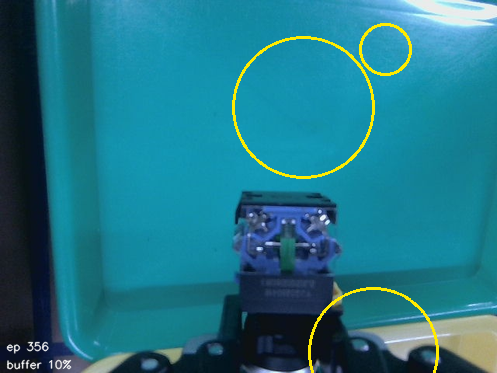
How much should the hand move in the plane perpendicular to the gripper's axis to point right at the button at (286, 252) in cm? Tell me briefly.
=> Roughly 0.1cm to the right and 3.8cm up.
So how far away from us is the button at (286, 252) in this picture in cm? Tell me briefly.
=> Roughly 12.7cm from the viewpoint.
